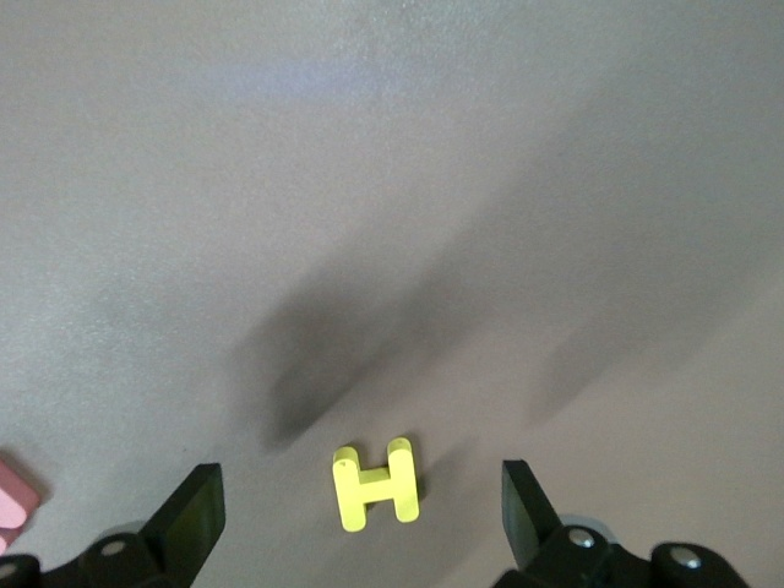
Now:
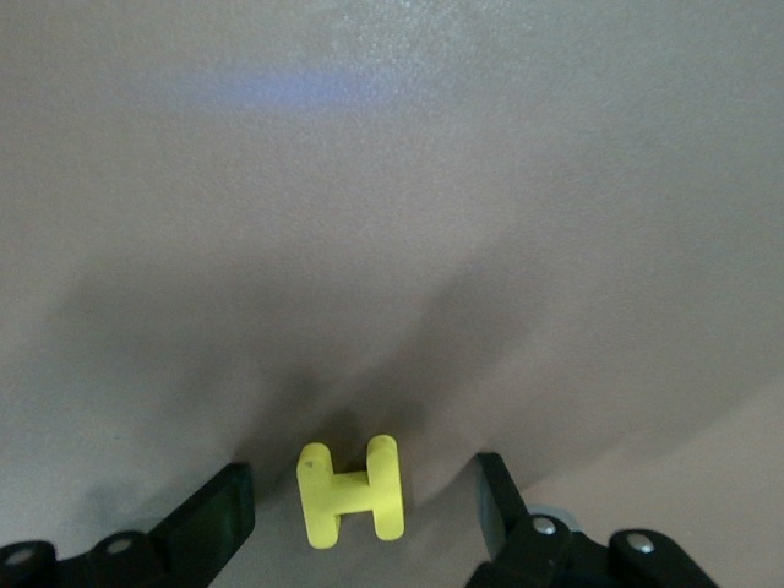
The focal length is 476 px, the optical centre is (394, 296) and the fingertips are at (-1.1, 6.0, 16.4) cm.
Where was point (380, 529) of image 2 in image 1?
[400, 513]
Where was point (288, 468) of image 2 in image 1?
[323, 467]
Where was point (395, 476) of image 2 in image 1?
[411, 470]
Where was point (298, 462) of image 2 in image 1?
[333, 462]
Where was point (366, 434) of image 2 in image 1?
[386, 436]
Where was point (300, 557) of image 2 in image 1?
[335, 540]
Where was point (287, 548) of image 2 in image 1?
[324, 532]
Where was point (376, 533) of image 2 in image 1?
[397, 517]
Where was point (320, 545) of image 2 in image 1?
[352, 529]
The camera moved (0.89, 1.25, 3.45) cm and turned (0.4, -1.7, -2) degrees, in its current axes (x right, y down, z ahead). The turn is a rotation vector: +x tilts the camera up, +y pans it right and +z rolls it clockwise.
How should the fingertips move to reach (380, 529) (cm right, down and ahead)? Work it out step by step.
In image 1: (400, 513)
Lens distortion: small
Without the rotation = (400, 513) rotated by (-0.4, 1.7, 2) degrees = (407, 517)
Parallax in x = 407 - 380 = 27 px
Pixels from centre = 407 - 394 = 13 px
Depth = (focal length * move right - pixels from centre * move ahead) / parallax = (476 * 0.89 - 13 * 3.45) / 27 = (423.64 - 44.85) / 27 = 378.79 / 27 = 14.0 cm
Right of the camera = (x - centre x) * depth / focal length = (380 - 394) * 14.0 / 476 = -0.4 cm
Down from the camera = (y - centre y) * depth / focal length = (529 - 296) * 14.0 / 476 = 6.9 cm
From the fingertips = (right, down, depth) - fingertips = (-0.4, 6.9, 14.0) - (-1.1, 6.0, 16.4) = (0.7, 0.9, -2.4) cm
Between the fingers? yes
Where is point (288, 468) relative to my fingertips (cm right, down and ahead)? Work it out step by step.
In image 1: (323, 467)
Lens distortion: small
Without the rotation = (323, 467) rotated by (-0.4, 1.7, 2) degrees = (331, 468)
Parallax in x = 331 - 288 = 43 px
Pixels from centre = 331 - 394 = -63 px
Depth = (focal length * move right - pixels from centre * move ahead) / parallax = (476 * 0.89 - (-63) * 3.45) / 43 = (423.64 - (-217.35)) / 43 = 640.99 / 43 = 14.9 cm
Right of the camera = (x - centre x) * depth / focal length = (288 - 394) * 14.9 / 476 = -3.3 cm
Down from the camera = (y - centre y) * depth / focal length = (468 - 296) * 14.9 / 476 = 5.4 cm
From the fingertips = (right, down, depth) - fingertips = (-3.3, 5.4, 14.9) - (-1.1, 6.0, 16.4) = (-2.2, -0.6, -1.5) cm
Between the fingers? maybe
